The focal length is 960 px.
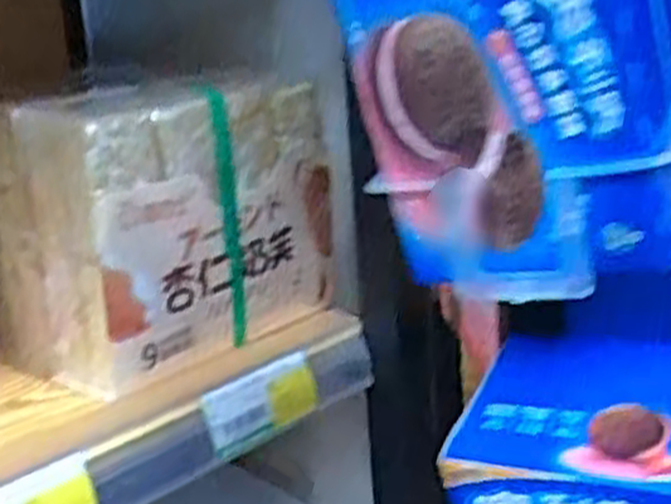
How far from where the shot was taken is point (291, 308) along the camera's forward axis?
0.587m

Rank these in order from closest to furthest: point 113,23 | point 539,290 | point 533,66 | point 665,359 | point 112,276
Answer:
point 533,66 → point 539,290 → point 665,359 → point 112,276 → point 113,23

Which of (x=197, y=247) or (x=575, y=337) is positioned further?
(x=197, y=247)

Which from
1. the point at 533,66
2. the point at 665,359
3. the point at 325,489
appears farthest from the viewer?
the point at 325,489

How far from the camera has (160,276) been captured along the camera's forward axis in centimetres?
51.5

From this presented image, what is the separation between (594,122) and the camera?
289mm

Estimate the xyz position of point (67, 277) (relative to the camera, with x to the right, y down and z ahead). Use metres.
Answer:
(-0.143, 0.014, 0.511)

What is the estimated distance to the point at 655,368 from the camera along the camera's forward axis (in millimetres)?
366

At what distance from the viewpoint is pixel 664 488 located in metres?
0.315

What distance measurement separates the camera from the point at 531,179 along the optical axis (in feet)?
0.990

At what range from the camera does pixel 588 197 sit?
0.298m

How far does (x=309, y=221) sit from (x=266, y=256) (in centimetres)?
4.4

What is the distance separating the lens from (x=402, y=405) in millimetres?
609

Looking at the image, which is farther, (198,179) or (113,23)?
(113,23)

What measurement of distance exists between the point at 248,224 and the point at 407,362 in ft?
0.421

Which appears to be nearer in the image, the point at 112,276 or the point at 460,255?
the point at 460,255

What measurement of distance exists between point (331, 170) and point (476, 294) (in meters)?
0.303

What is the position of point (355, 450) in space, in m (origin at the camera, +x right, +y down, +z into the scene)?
(0.013, 0.132, 0.639)

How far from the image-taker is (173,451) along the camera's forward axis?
490 mm

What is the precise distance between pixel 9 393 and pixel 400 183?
30.3cm

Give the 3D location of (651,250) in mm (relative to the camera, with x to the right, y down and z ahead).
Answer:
(108, -1, 329)

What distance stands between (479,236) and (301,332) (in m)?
0.276

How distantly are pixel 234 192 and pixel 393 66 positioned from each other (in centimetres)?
25.3
